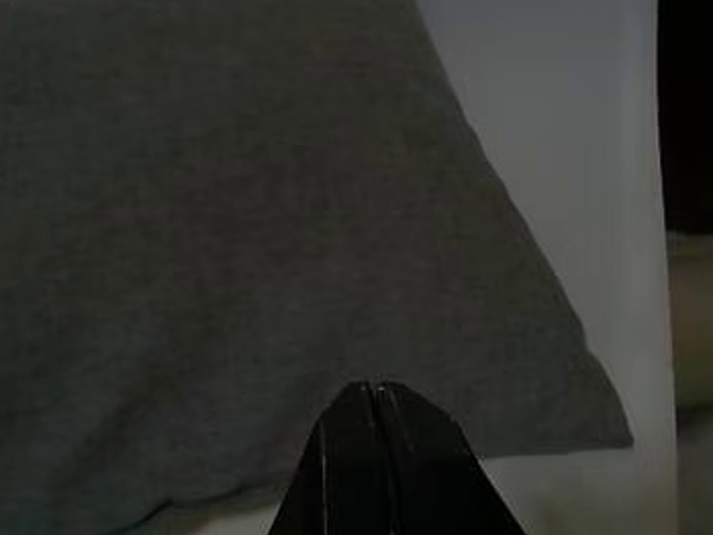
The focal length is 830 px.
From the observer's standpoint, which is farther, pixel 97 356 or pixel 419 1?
pixel 419 1

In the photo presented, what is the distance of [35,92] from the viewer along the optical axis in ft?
0.93

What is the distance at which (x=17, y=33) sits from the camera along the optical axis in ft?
0.98

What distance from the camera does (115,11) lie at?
31.3 centimetres

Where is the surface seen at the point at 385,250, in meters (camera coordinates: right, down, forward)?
(0.010, -0.006, 0.289)

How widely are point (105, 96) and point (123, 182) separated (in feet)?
0.12

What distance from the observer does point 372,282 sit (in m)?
0.28

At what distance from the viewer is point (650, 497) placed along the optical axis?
295 millimetres

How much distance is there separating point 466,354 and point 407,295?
0.03 metres

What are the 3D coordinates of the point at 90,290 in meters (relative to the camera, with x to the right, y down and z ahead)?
(-0.085, 0.008, 0.261)

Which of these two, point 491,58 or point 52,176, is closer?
point 52,176

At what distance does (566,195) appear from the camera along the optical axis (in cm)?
33.4

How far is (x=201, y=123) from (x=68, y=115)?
0.04 metres

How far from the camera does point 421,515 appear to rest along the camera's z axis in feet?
0.27

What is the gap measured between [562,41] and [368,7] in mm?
82

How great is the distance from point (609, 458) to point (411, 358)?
0.264ft

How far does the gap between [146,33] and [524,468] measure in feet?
0.69

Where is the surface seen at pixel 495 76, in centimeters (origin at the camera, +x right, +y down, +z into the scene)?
(5.8, -8.0, 35.6)

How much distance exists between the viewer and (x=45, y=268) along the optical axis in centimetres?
26.0

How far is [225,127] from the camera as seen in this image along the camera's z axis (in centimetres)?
29.0
